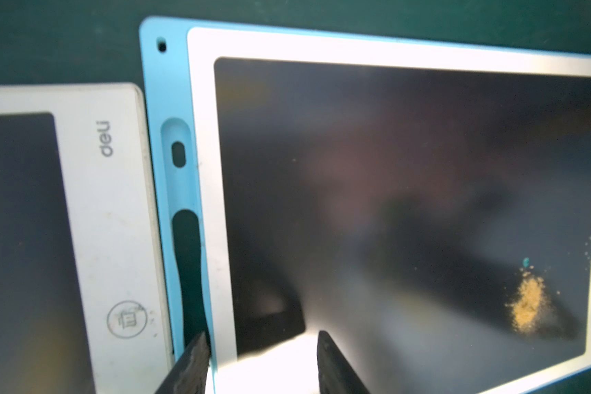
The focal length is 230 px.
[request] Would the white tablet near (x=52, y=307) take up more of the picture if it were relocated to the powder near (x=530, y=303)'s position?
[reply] No.
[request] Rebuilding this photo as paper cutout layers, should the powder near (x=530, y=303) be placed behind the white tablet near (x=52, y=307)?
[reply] Yes.
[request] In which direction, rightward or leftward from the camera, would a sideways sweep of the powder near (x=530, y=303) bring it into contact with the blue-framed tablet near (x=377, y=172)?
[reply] Leftward.
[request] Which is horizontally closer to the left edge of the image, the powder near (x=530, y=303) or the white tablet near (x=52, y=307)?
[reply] The white tablet.
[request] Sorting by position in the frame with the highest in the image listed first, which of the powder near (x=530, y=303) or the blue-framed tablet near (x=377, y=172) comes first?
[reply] The blue-framed tablet.
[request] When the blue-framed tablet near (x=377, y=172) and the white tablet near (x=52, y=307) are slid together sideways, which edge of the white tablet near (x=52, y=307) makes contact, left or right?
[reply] Right.
